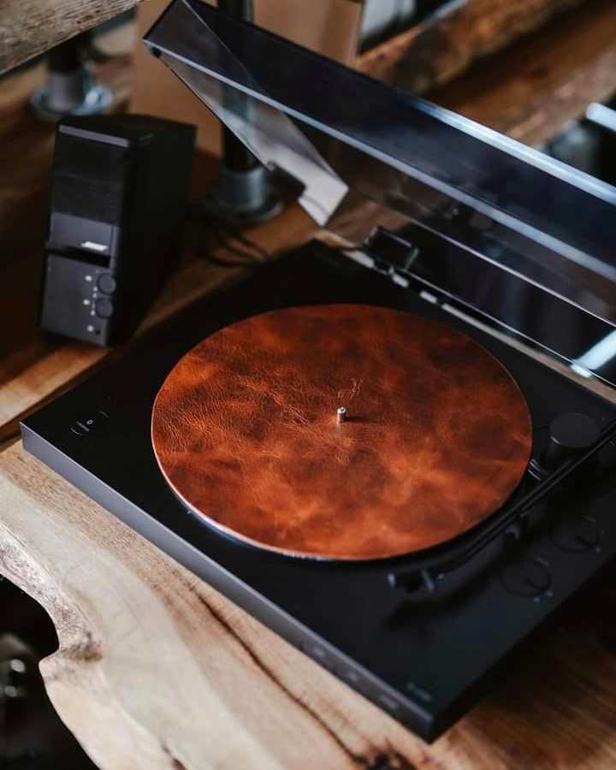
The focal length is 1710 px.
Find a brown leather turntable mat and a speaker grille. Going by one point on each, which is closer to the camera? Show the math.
Brown leather turntable mat: pixel (355, 464), depth: about 132.8 cm
Speaker grille: pixel (90, 179), depth: about 146.3 cm
Compare the depths: 132.8 < 146.3
Answer: brown leather turntable mat
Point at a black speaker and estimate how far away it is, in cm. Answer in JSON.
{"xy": [113, 222], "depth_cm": 146.4}
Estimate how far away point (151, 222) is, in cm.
152.4
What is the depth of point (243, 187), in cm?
171.1
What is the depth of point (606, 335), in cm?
139.1
